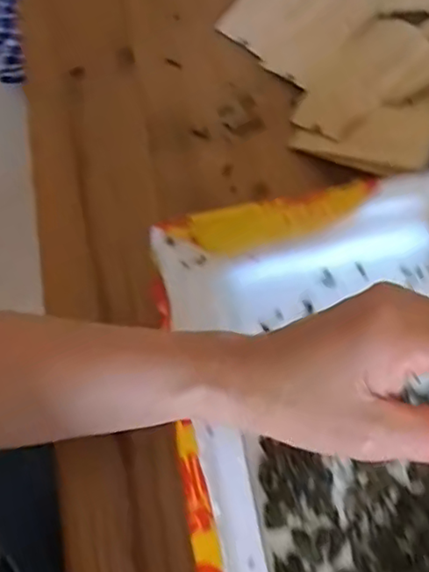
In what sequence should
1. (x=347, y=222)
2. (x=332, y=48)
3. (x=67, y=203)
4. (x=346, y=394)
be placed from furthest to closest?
(x=67, y=203) > (x=332, y=48) > (x=347, y=222) > (x=346, y=394)

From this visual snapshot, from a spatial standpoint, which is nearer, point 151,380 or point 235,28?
point 151,380

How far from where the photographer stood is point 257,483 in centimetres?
32.9

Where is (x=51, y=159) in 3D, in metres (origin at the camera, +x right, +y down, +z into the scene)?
(-0.154, -0.122, 0.589)

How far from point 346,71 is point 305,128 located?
58 mm

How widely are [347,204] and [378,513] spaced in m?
0.174

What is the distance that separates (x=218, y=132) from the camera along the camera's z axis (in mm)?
453

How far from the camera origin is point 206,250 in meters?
0.357

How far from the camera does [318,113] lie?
435mm

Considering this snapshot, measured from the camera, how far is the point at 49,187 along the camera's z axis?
24.07 inches

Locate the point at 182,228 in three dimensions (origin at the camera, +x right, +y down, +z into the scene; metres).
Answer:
(-0.018, -0.034, 0.353)

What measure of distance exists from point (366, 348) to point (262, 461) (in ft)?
0.425

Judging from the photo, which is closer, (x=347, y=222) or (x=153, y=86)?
(x=347, y=222)

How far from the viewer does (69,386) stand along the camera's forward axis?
28.8cm

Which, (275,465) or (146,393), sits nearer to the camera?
(146,393)

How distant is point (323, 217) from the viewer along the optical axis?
36.0 cm

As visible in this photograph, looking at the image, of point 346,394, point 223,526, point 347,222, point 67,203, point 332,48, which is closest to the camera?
point 346,394

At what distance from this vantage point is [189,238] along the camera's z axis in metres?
0.354

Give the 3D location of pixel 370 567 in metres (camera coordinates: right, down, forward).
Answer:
(0.080, 0.143, 0.312)

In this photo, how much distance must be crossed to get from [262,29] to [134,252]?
0.217 m

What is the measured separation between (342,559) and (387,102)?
297 millimetres

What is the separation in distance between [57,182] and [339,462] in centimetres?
40.9

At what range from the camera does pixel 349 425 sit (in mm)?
235
